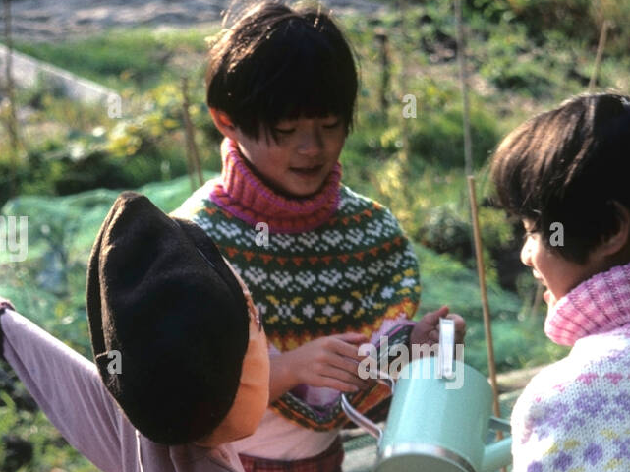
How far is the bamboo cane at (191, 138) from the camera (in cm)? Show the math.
Opposite edges: (181, 79), (197, 187)
True size ≈ 28.4 cm
Size in the image = √((197 − 181)² + (187 − 79)²) = 109 px
Focal length ≈ 1290 px
Depth = focal length × true size ÷ size in the image = 1290 × 28.4 ÷ 109 = 336.1 cm
